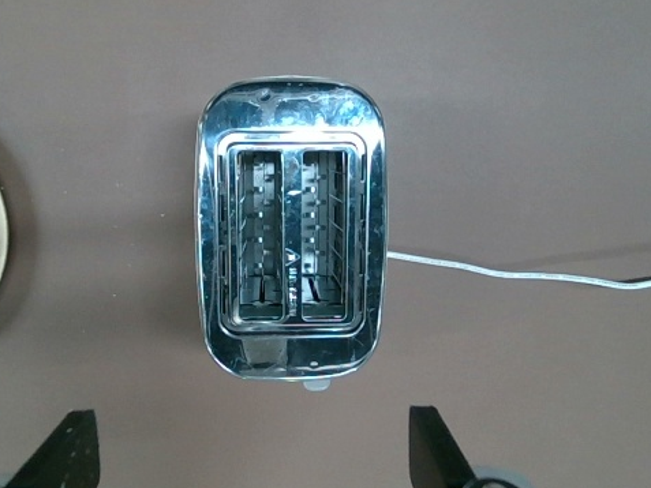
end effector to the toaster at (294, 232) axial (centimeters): 26.7
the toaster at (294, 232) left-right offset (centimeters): right 1.8
